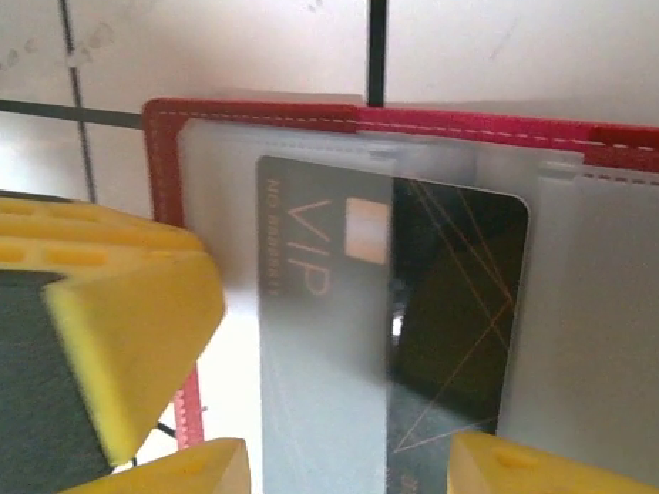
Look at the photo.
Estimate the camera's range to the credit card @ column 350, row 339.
About 11.1 centimetres.
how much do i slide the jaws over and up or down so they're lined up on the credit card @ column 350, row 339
Right: 0.1 centimetres and up: 0.9 centimetres.
